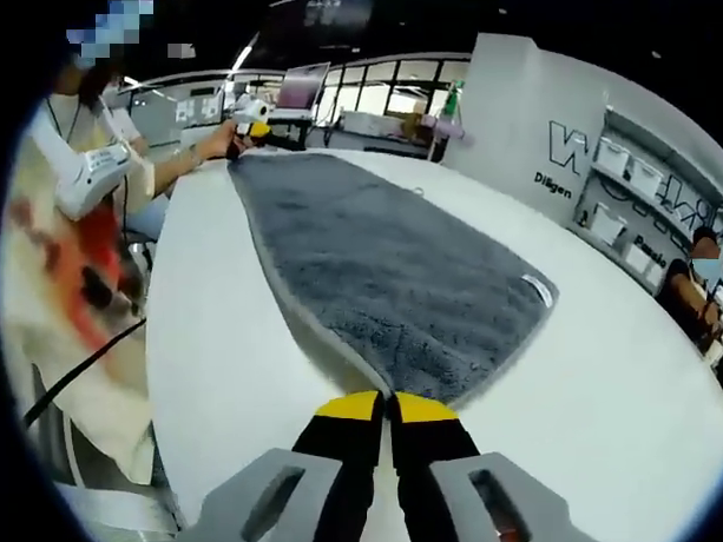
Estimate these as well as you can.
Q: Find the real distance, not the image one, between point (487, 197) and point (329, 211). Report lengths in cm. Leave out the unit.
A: 63.5
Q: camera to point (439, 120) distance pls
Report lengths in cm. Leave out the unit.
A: 207.4
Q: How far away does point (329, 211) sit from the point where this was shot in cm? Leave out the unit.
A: 32.2
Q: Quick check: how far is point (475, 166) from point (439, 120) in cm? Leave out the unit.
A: 75.1
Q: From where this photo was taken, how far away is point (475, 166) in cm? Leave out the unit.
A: 249.3
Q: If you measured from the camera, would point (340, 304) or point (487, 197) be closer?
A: point (340, 304)
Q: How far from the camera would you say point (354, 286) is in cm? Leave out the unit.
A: 19.6
